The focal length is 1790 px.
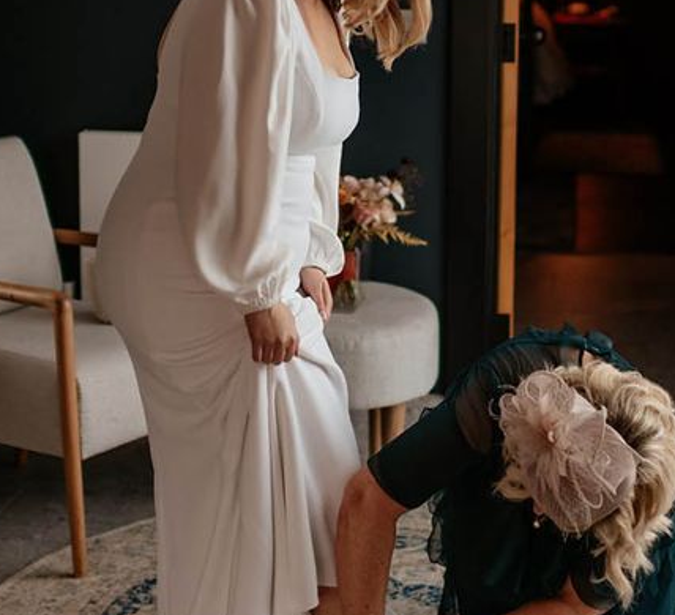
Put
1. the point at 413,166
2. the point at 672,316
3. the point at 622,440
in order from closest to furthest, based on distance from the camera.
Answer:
the point at 622,440, the point at 413,166, the point at 672,316

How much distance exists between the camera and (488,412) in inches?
114

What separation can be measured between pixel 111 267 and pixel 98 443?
1.19m

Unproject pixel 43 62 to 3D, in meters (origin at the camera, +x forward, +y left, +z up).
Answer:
(5.36, 0.87, 0.72)

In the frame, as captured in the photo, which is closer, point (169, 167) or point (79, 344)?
point (169, 167)

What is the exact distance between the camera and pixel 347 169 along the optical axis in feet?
17.7

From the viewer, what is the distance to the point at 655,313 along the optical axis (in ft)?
22.2

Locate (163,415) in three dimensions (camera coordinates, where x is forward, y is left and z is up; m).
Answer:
(2.97, 0.29, -0.18)

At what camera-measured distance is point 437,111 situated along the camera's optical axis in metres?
5.31

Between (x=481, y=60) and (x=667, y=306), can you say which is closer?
(x=481, y=60)

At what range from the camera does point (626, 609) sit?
10.2ft

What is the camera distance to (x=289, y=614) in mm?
2904

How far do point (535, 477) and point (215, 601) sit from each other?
578mm

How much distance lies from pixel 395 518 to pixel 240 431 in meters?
0.29

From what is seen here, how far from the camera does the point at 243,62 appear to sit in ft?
8.92

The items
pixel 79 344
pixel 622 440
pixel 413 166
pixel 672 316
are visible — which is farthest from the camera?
pixel 672 316

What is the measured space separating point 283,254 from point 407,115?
2580 mm

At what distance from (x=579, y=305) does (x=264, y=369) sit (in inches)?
165

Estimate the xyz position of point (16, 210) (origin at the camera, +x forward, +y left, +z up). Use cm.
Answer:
(473, 84, 25)

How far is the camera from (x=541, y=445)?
8.97 ft

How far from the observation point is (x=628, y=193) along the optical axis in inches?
383

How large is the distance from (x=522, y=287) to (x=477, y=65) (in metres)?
2.12
